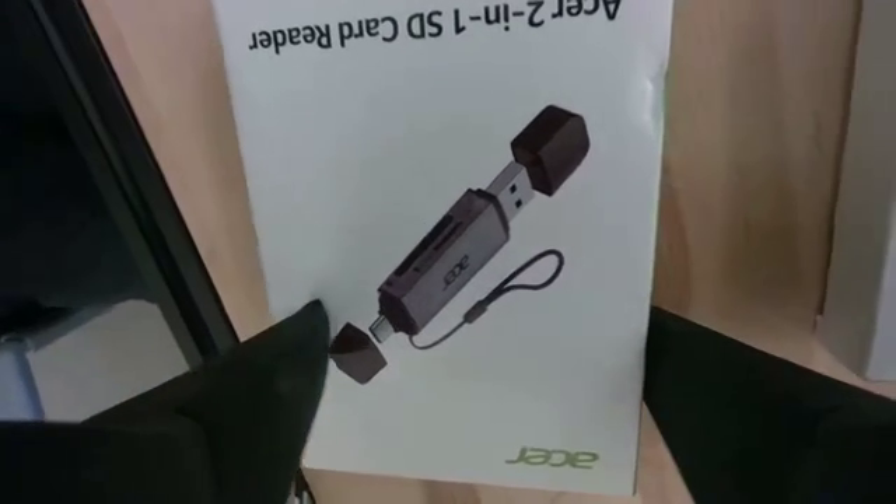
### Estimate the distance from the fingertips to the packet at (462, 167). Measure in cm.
From the end effector fingertips to the packet at (462, 167) it is 4.3 cm.

